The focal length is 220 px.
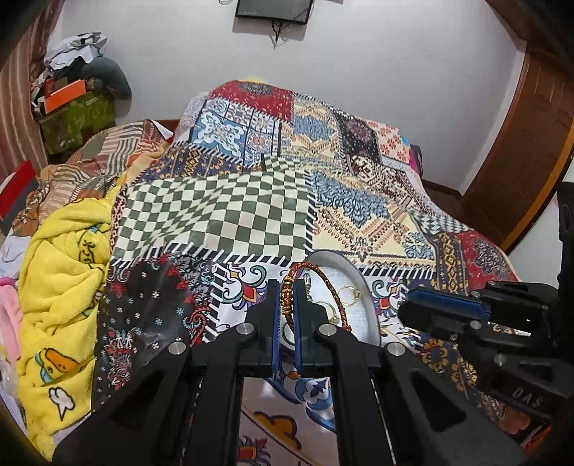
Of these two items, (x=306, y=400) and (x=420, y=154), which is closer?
(x=306, y=400)

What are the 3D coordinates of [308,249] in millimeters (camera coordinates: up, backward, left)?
(-19, -227, -21)

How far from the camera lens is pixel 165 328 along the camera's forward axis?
0.15m

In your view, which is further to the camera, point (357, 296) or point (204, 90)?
point (204, 90)

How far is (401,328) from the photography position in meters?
0.19

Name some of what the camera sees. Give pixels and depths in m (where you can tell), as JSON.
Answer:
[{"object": "wooden door", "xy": [527, 135]}, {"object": "red-and-gold braided cord bracelet", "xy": [332, 287]}, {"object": "tin", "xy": [362, 283], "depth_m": 0.183}, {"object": "yellow cartoon blanket", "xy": [60, 287]}]

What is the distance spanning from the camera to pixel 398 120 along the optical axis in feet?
4.31

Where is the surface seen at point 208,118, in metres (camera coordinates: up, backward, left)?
(0.257, -0.433, 0.180)

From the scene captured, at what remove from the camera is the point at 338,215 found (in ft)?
0.84

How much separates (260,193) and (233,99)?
0.41 meters

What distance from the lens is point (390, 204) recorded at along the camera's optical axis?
30.9 cm

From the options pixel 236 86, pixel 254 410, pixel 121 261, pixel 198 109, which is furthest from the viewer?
pixel 236 86

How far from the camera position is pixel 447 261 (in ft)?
0.84

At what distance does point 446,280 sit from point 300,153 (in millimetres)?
413

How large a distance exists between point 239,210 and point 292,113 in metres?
0.50

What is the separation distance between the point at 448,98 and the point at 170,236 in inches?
75.38

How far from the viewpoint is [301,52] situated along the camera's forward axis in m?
0.98

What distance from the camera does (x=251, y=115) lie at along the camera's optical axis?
1.686ft
